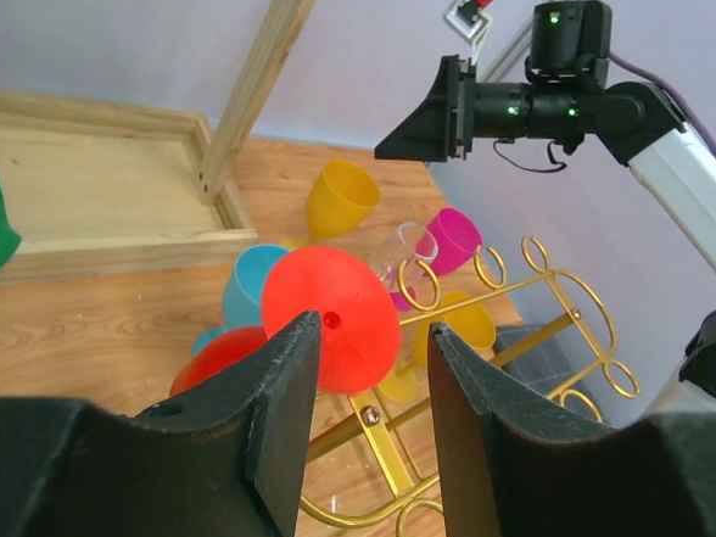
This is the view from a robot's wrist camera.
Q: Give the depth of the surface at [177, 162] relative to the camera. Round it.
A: Around 70 centimeters
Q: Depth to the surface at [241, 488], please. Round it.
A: Around 7 centimeters
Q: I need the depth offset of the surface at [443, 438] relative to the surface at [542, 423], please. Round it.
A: Around 4 centimeters
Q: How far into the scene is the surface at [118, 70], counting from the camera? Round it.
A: Around 65 centimeters
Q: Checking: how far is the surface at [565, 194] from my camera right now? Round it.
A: Around 90 centimeters
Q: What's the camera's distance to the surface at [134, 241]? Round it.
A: Around 53 centimeters
